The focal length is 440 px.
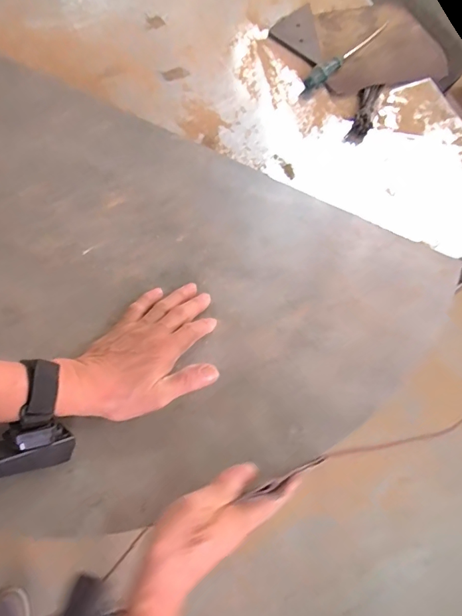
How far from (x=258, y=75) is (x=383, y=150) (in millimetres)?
257

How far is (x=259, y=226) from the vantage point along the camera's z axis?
22.34 inches

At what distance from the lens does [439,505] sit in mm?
1406

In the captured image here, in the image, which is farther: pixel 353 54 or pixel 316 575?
pixel 316 575

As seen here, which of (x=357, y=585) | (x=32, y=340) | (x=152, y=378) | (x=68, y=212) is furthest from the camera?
(x=357, y=585)

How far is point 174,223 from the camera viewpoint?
0.55 m

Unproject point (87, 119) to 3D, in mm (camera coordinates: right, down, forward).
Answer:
(-190, -251, 584)

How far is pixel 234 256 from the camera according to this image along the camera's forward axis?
54.4 cm

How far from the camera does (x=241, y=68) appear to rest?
774mm

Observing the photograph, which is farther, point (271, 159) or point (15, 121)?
point (271, 159)

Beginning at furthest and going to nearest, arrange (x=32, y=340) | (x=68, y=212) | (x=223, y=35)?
(x=223, y=35) → (x=68, y=212) → (x=32, y=340)

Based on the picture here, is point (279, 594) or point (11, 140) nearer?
point (11, 140)

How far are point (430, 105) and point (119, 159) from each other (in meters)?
0.61

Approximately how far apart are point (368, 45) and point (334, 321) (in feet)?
2.08

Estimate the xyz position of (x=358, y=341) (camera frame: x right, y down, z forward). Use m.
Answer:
(0.152, 0.040, 0.525)

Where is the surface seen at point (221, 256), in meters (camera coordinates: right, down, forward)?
(-0.012, -0.063, 0.541)

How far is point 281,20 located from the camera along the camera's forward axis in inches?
33.67

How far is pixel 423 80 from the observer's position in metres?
0.84

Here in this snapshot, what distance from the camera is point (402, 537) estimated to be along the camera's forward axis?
1361mm

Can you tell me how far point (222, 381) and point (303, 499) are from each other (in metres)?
1.10

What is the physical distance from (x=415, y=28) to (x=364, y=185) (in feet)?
1.40

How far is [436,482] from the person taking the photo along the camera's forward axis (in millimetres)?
1432

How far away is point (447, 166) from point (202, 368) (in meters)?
0.61
